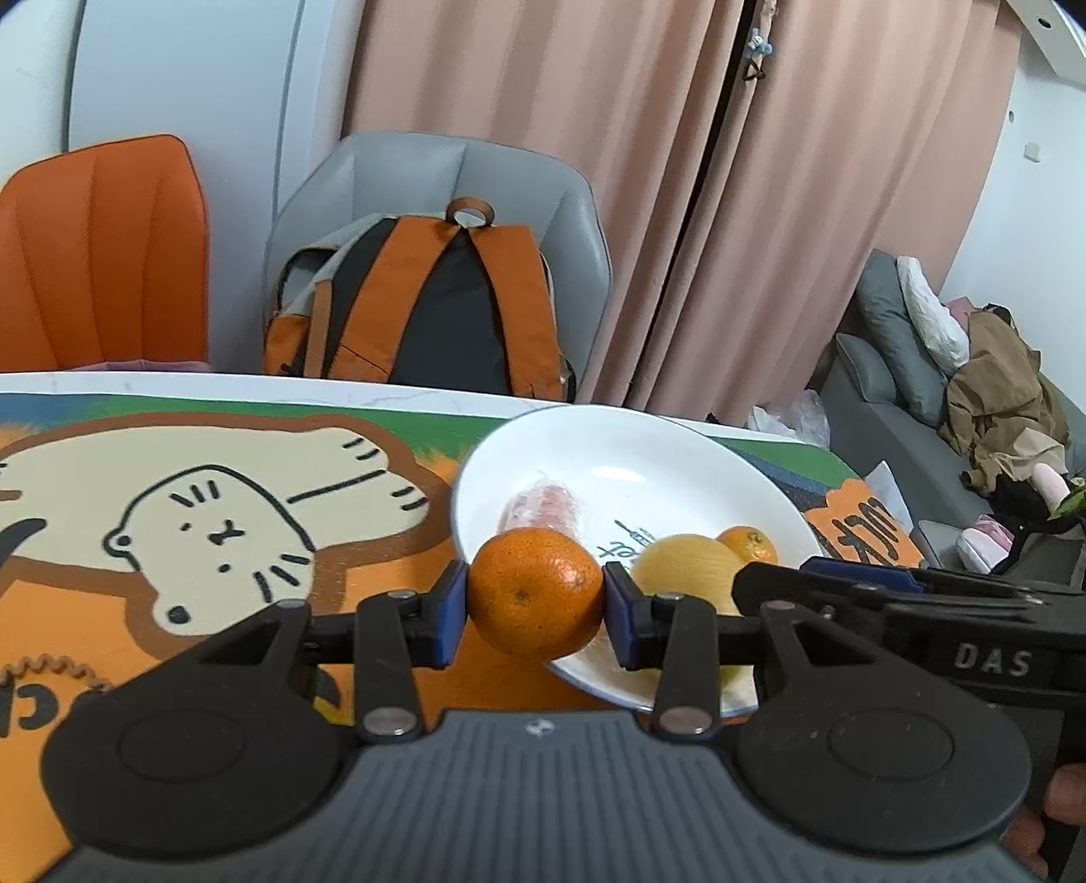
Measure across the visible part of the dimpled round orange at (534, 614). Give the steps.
True size ~ 3.7 cm
Edges: (532, 661), (538, 528)
Apparent size = sqrt((538 - 532)**2 + (661 - 528)**2) = 133 px
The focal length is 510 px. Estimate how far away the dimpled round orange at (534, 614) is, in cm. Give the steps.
Distance = focal length * true size / apparent size = 510 * 3.7 / 133 = 14.2 cm
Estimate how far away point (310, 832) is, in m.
0.038
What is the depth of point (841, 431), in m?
1.644
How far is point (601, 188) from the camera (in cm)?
124.5
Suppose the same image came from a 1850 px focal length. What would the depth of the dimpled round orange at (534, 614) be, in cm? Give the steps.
Distance = focal length * true size / apparent size = 1850 * 3.7 / 133 = 51.5 cm
